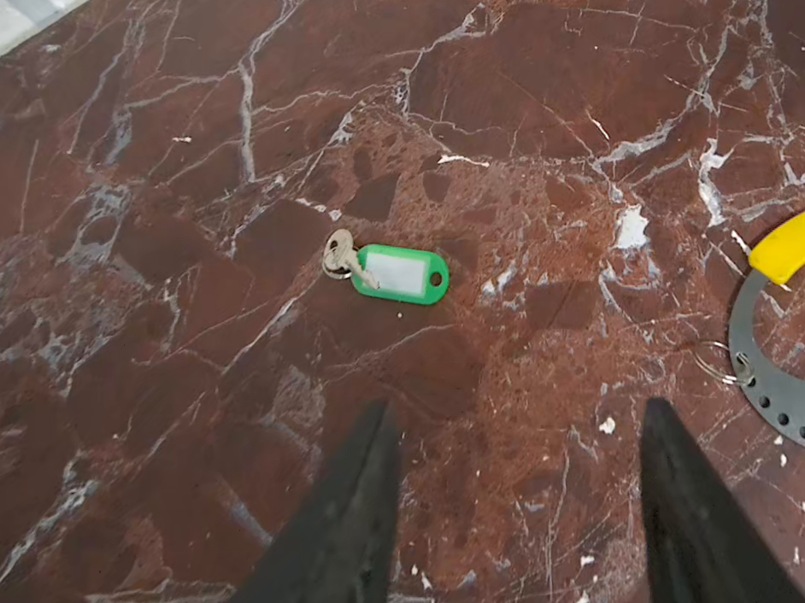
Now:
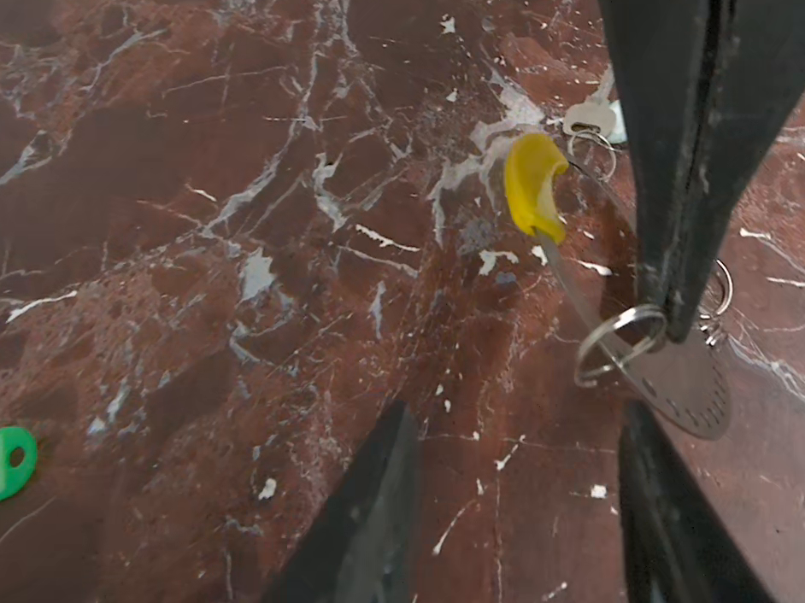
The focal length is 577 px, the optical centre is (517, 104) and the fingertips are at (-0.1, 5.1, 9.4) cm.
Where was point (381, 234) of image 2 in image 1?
[755, 253]
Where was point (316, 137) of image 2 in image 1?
[711, 120]
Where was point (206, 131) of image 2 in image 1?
[611, 66]
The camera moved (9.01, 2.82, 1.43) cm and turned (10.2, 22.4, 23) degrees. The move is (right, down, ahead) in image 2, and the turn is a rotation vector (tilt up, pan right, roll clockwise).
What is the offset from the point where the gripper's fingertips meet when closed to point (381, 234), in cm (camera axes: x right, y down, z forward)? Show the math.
Match in image 1: (755, 253)
Lens distortion: small
Without the rotation = (755, 253) rotated by (-10.2, -22.4, -23) degrees = (584, 288)
Parallax in x = 584 − 381 = 203 px
Pixels from centre = 584 − 517 = 67 px
Depth = (focal length × move right − pixels from centre × move ahead) / parallax = (577 × 9.01 − 67 × 1.43) / 203 = (5198.77 − 95.81) / 203 = 5102.96 / 203 = 25.1 cm
Right of the camera ≈ -5.9 cm
Down from the camera ≈ 5.3 cm
From the fingertips = (right, down, depth) − fingertips = (-5.9, 5.3, 25.1) − (-0.1, 5.1, 9.4) = (-5.8, 0.2, 15.7) cm
Would the fingertips close on that exact spot? no
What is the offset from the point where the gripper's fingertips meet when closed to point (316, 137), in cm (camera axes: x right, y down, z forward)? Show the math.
Match in image 1: (711, 120)
Lens distortion: small
Without the rotation = (711, 120) rotated by (-10.2, -22.4, -23) degrees = (496, 189)
Parallax in x = 496 − 316 = 180 px
Pixels from centre = 496 − 517 = -21 px
Depth = (focal length × move right − pixels from centre × move ahead) / parallax = (577 × 9.01 − (-21) × 1.43) / 180 = (5198.77 − (-30.03)) / 180 = 5228.8 / 180 = 29.0 cm
Right of the camera = (x − centre x) × depth / focal length = (316 − 517) × 29.0 / 577 = -10.1 cm
Down from the camera = (y − centre y) × depth / focal length = (137 − 104) × 29.0 / 577 = 1.7 cm
From the fingertips = (right, down, depth) − fingertips = (-10.1, 1.7, 29.0) − (-0.1, 5.1, 9.4) = (-10.0, -3.4, 19.6) cm
Would the fingertips close on that exact spot? no
